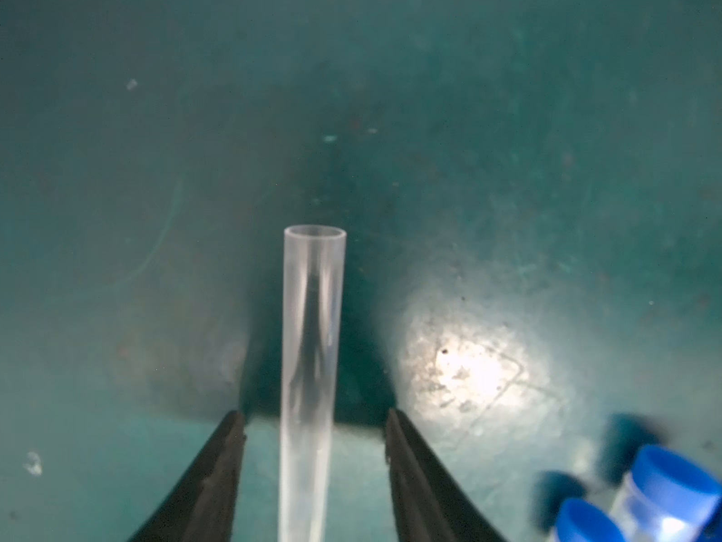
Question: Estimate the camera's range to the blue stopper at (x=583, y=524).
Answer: About 3.4 inches from the camera.

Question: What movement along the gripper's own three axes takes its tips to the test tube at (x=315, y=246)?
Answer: The test tube at (x=315, y=246) is 0.0 inches left, 2.2 inches up and 0.3 inches forward.

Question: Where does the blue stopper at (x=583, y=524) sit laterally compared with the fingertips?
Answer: Roughly 3.0 inches right.

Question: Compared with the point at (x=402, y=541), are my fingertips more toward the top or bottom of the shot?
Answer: The fingertips are nearer the top of the shot than the point at (x=402, y=541).

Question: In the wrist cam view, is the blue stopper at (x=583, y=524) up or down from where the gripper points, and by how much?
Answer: Moving 0.5 inches down aligns it.

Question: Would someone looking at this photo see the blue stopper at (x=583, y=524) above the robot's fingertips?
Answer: No.

